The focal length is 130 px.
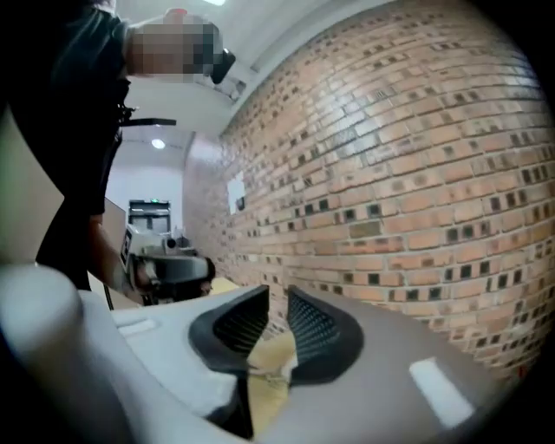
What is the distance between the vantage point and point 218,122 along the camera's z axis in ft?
4.258

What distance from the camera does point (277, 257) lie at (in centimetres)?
76.3

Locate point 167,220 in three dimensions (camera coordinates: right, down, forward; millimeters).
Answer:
(-4348, -19, 4245)

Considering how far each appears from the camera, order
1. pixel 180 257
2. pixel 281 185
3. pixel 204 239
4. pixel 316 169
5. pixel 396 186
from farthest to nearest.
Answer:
pixel 204 239
pixel 281 185
pixel 316 169
pixel 396 186
pixel 180 257

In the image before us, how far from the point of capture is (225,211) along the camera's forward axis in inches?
50.45

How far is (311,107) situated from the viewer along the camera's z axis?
54.5cm

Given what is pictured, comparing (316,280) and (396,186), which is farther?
(316,280)

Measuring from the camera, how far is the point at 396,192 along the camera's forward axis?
343 mm

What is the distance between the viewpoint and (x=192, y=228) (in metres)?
2.768

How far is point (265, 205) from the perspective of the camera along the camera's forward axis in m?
0.825

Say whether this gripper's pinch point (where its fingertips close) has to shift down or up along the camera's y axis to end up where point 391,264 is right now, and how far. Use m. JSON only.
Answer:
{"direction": "down", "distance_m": 0.095}

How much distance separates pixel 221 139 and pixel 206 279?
5.958ft

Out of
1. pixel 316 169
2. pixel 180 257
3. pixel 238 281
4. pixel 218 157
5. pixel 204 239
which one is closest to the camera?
pixel 180 257

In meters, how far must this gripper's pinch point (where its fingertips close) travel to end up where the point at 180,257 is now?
0.119

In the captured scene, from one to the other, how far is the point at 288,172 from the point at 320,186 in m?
0.214

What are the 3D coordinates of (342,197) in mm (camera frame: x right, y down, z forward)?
(254, -94, 482)

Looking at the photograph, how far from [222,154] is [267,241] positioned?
121.9 centimetres

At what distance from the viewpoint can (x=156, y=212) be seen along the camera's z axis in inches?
158.11

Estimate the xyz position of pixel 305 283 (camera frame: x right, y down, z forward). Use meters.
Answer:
(0.137, 0.314, 0.618)

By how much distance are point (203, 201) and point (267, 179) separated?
64.36 inches

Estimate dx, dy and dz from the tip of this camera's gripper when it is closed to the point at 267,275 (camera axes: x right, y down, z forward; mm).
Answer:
(-66, 309, 728)

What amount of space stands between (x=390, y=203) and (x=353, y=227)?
0.159m

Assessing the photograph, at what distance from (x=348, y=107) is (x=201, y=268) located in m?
0.735

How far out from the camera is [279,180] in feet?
2.386

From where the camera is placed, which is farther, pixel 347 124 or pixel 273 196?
pixel 273 196

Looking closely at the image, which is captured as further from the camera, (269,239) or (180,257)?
(269,239)

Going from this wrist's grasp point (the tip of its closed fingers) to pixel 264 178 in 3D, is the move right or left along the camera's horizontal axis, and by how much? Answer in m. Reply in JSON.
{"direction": "left", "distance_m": 0.087}
